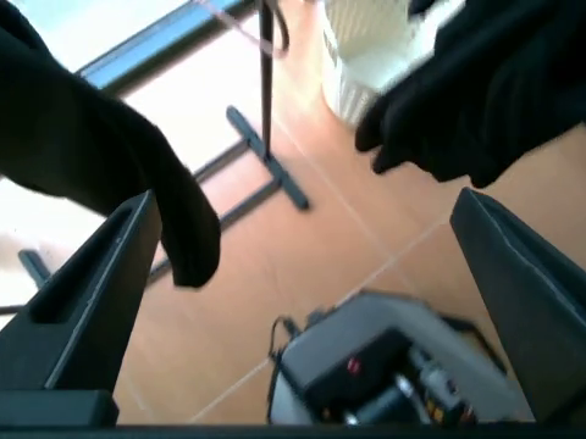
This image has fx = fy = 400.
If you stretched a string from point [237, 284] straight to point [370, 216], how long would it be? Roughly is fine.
It's about 0.4 meters.
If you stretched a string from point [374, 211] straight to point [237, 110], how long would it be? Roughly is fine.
It's about 0.5 meters.
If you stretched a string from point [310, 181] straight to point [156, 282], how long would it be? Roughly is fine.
It's about 0.5 meters.
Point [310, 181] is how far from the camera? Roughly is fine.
It's roughly 1.2 meters from the lens.
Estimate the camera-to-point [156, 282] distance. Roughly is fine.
The camera is 1.1 meters from point [156, 282].
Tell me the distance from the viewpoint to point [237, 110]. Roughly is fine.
It's 1.2 meters away.
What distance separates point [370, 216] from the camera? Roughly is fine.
Somewhere near 1.2 meters.
